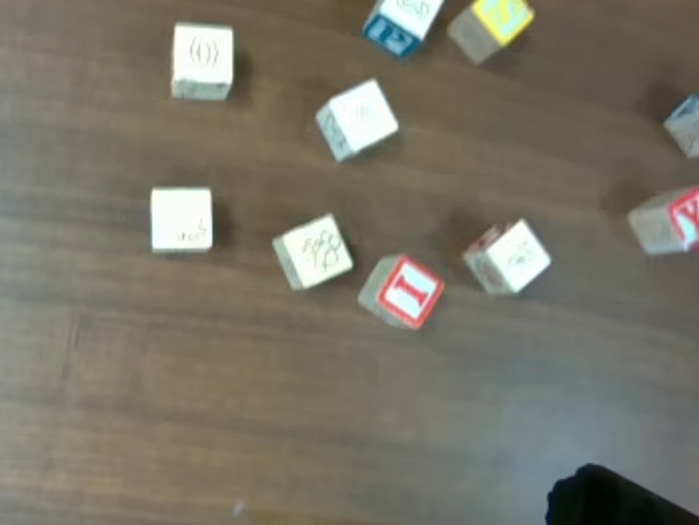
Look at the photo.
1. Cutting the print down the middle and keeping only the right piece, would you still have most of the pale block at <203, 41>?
no
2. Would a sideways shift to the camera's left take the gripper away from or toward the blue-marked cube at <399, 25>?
away from
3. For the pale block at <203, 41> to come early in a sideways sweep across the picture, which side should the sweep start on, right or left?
left
